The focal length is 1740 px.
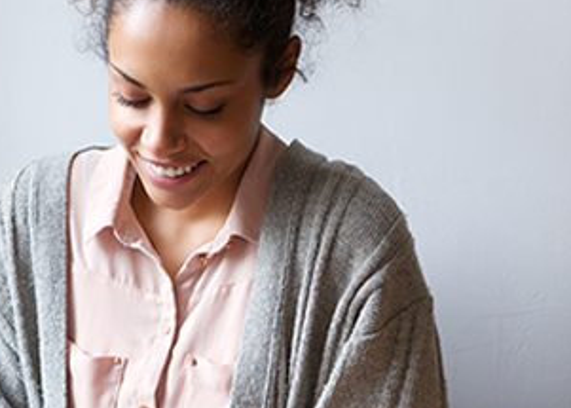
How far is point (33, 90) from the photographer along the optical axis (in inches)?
74.3

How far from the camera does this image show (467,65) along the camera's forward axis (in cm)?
184

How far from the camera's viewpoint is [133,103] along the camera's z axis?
151cm

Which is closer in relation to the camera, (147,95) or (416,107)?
(147,95)

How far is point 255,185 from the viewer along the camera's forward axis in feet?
5.37

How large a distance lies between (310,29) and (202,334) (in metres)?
0.37

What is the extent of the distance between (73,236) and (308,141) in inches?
12.5

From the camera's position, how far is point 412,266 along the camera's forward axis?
5.28ft

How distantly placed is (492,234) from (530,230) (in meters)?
0.04

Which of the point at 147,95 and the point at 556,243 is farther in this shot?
the point at 556,243

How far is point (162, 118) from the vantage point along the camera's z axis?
1.50m

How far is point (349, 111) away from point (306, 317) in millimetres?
361

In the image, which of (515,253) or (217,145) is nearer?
(217,145)

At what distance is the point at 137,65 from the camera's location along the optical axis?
1484mm

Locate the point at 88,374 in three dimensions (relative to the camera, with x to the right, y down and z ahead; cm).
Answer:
(-18, 16, 162)

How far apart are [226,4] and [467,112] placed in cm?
44

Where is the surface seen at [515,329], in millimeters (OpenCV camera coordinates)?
(246, 134, 1851)

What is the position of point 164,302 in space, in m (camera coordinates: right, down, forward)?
(-0.11, 0.09, 1.62)

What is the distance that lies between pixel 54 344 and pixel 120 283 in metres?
0.08

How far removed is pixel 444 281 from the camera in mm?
1856

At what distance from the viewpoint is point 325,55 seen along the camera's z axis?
1.85m
